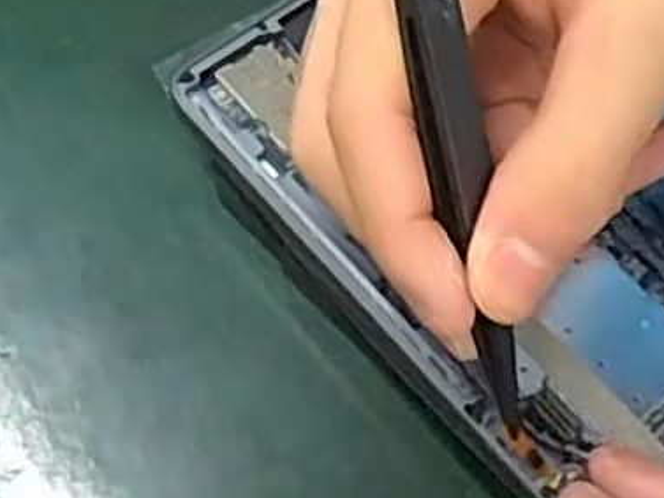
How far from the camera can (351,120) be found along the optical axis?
0.20 meters

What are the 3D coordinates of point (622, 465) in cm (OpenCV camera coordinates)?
(5.5, 4.1, 21.1)

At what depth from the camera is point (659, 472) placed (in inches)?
8.13

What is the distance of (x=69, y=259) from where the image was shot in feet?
0.90

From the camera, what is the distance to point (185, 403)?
0.26 metres

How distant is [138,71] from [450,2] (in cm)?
12.7

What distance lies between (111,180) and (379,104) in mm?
109

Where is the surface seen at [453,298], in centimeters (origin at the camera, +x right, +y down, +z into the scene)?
(2.2, 0.9, 20.0)

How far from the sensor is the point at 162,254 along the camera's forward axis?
275 mm

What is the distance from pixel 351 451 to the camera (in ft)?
0.83

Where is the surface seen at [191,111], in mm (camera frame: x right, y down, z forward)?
(-34, -33, 256)

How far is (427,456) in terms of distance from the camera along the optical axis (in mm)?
254

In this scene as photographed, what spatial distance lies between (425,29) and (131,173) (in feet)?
0.38

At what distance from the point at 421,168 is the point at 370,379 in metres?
0.08

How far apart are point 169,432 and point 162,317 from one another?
2.9 cm

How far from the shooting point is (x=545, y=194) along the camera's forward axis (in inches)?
7.64

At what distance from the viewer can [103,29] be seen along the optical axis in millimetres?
301

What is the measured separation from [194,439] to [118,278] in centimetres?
4.6
